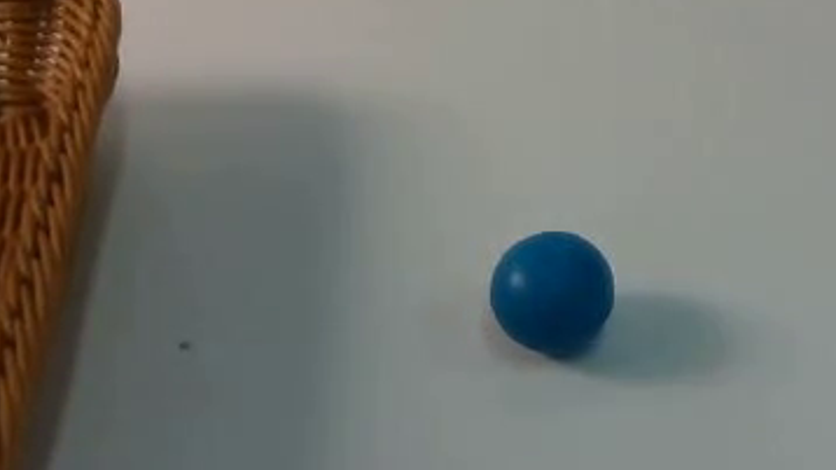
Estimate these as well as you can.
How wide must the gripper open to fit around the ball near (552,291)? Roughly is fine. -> Around 4 centimetres across.
